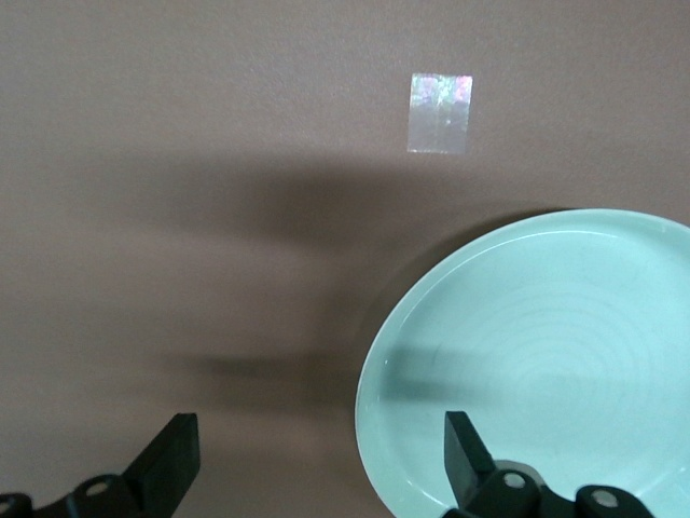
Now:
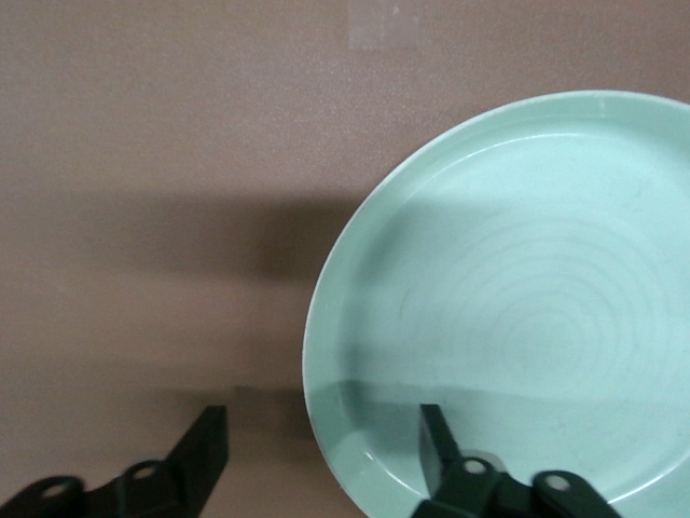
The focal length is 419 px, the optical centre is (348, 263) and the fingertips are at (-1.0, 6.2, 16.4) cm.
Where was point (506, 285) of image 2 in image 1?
[522, 342]
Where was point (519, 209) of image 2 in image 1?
[537, 285]
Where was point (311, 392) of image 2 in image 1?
[359, 400]
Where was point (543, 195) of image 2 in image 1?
[558, 276]
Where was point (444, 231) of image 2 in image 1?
[478, 298]
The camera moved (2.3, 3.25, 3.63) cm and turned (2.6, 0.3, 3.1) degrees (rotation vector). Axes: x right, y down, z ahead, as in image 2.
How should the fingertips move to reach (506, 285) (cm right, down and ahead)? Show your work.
In image 1: (522, 342)
Lens distortion: small
Corrected for the turn = (522, 342) rotated by (-2.6, -0.3, -3.1) degrees = (526, 352)
Parallax in y = 352 - 285 = 67 px
Pixels from centre = 352 - 263 = 89 px
Depth = (focal length · move down - pixels from centre · move ahead) / parallax = (419 · 3.25 - 89 · 3.63) / 67 = (1361.75 - 323.07) / 67 = 1038.68 / 67 = 15.5 cm
Right of the camera = (x - centre x) · depth / focal length = (506 - 348) · 15.5 / 419 = 5.8 cm
Down from the camera = (y - centre y) · depth / focal length = (285 - 263) · 15.5 / 419 = 0.8 cm
Offset = (right, down, depth) - fingertips = (5.8, 0.8, 15.5) - (-1.0, 6.2, 16.4) = (6.8, -5.4, -0.9) cm
Between the fingers? no
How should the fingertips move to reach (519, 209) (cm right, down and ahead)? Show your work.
In image 1: (537, 285)
Lens distortion: small
Corrected for the turn = (537, 285) rotated by (-2.6, -0.3, -3.1) degrees = (536, 294)
Parallax in y = 294 - 209 = 85 px
Pixels from centre = 294 - 263 = 31 px
Depth = (focal length · move down - pixels from centre · move ahead) / parallax = (419 · 3.25 - 31 · 3.63) / 85 = (1361.75 - 112.53) / 85 = 1249.22 / 85 = 14.7 cm
Right of the camera = (x - centre x) · depth / focal length = (519 - 348) · 14.7 / 419 = 6.0 cm
Down from the camera = (y - centre y) · depth / focal length = (209 - 263) · 14.7 / 419 = -1.9 cm
Offset = (right, down, depth) - fingertips = (6.0, -1.9, 14.7) - (-1.0, 6.2, 16.4) = (7.0, -8.1, -1.7) cm
Between the fingers? no
